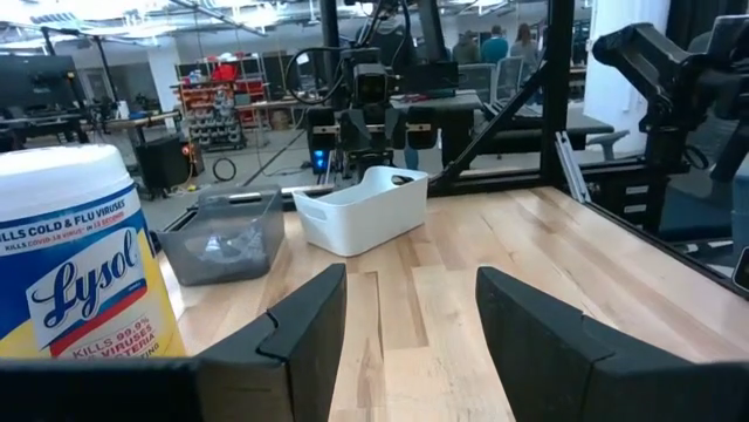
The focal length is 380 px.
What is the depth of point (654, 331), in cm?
35.2
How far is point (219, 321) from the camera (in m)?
0.419
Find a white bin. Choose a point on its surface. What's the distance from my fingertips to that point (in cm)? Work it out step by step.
Where the fingertips would meet: pixel (412, 281), depth ≈ 11.0 cm
White bin: pixel (352, 218), depth ≈ 51.4 cm
Forward = object depth - fingertip depth = 51.4 - 11.0 = 40.4 cm
Right of the fingertips ≈ -4.4 cm
Down from the fingertips ≈ -1.4 cm
Total distance = √(forward² + right² + down²) = √(40.4² + (-4.4)² + (-1.4)²) = 40.7 cm
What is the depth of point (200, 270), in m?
0.492
